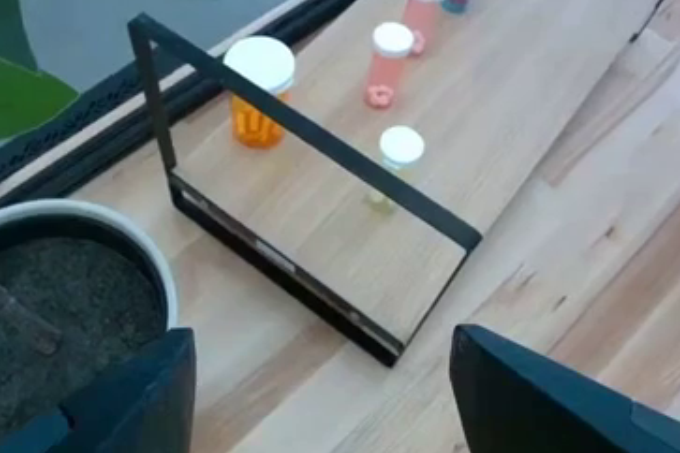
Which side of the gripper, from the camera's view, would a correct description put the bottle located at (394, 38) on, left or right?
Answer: right
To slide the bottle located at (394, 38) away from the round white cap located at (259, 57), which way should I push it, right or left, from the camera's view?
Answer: right
